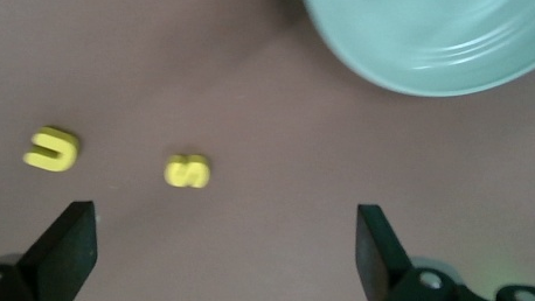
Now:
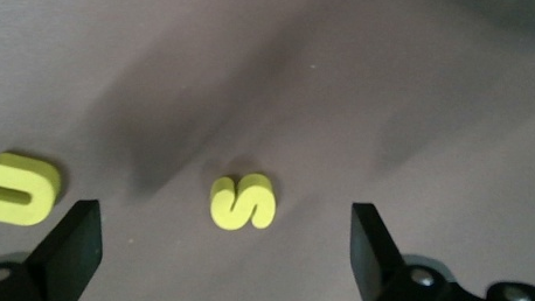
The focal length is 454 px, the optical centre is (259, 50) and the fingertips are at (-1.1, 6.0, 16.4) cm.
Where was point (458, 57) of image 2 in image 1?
[326, 100]
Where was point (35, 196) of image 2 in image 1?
[63, 154]
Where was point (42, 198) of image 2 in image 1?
[67, 155]
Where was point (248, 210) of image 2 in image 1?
[191, 177]
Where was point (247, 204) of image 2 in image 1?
[190, 173]
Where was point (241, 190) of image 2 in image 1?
[187, 164]
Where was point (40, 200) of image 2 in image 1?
[66, 156]
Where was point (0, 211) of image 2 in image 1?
[39, 161]
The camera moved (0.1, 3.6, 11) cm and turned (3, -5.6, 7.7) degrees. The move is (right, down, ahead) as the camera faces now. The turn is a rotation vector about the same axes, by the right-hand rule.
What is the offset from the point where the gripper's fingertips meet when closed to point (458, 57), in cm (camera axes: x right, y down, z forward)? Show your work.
Match in image 1: (326, 100)
Lens distortion: small
Without the rotation = (326, 100) rotated by (-3, 5.6, -7.7) degrees = (381, 113)
Shift in x = 381 - 458 = -77 px
Pixels from centre = 381 - 259 = 122 px
Depth = (focal length * move right - pixels from centre * move ahead) / shift = (454 * 0.1 - 122 * 11) / (-77) = (45.4 - 1342) / (-77) = -1296.6 / (-77) = 16.8 cm
Right of the camera = (x - centre x) * depth / focal length = (458 - 259) * 16.8 / 454 = 7.4 cm
Down from the camera = (y - centre y) * depth / focal length = (57 - 50) * 16.8 / 454 = 0.3 cm
From the fingertips = (right, down, depth) - fingertips = (7.4, 0.3, 16.8) - (-1.1, 6.0, 16.4) = (8.5, -5.7, 0.4) cm
If I closed now, would that point be between the fingertips? no
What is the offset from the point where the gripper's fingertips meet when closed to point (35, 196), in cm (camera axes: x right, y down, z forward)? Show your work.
Match in image 1: (63, 154)
Lens distortion: small
Without the rotation = (63, 154) rotated by (-3, 5.6, -7.7) degrees = (128, 197)
Shift in x = 128 - 35 = 93 px
Pixels from centre = 128 - 259 = -131 px
Depth = (focal length * move right - pixels from centre * move ahead) / shift = (454 * 0.1 - (-131) * 11) / 93 = (45.4 - (-1441)) / 93 = 1486.4 / 93 = 16.0 cm
Right of the camera = (x - centre x) * depth / focal length = (35 - 259) * 16.0 / 454 = -7.9 cm
Down from the camera = (y - centre y) * depth / focal length = (196 - 50) * 16.0 / 454 = 5.1 cm
From the fingertips = (right, down, depth) - fingertips = (-7.9, 5.1, 16.0) - (-1.1, 6.0, 16.4) = (-6.8, -0.9, -0.4) cm
If I closed now, would that point be between the fingertips? no
